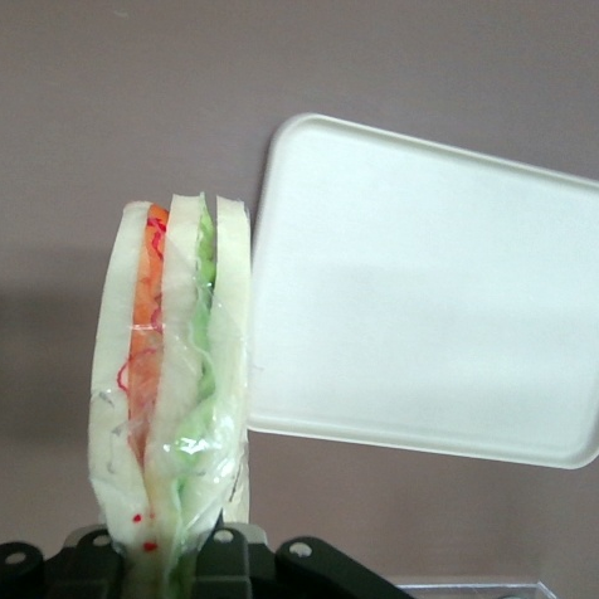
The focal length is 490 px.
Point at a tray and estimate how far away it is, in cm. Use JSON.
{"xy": [438, 290], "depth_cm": 43.0}
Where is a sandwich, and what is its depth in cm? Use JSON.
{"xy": [171, 379], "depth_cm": 14.0}
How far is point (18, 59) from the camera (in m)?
0.357
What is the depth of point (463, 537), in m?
0.480
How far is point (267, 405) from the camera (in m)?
0.425
